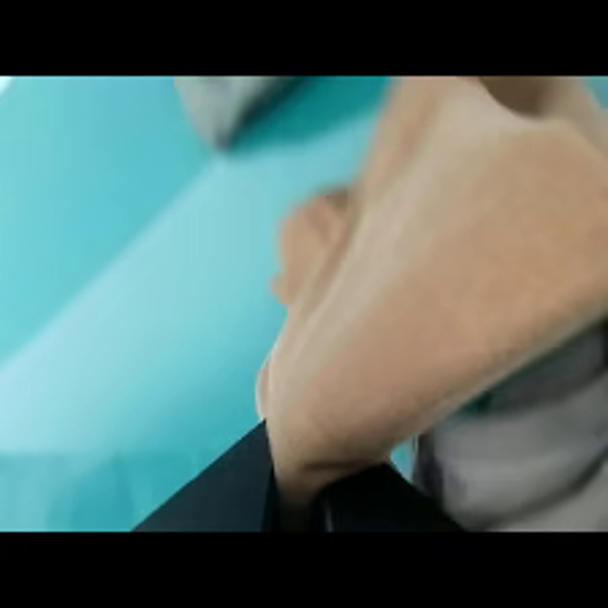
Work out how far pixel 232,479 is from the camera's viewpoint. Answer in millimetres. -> Around 124 mm
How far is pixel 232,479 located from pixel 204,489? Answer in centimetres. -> Around 0.6 cm
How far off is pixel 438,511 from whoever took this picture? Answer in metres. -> Around 0.115 m
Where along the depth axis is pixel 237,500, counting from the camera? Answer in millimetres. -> Around 116 mm
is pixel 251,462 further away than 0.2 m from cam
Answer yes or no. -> No
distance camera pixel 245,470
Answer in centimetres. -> Around 12.9 cm
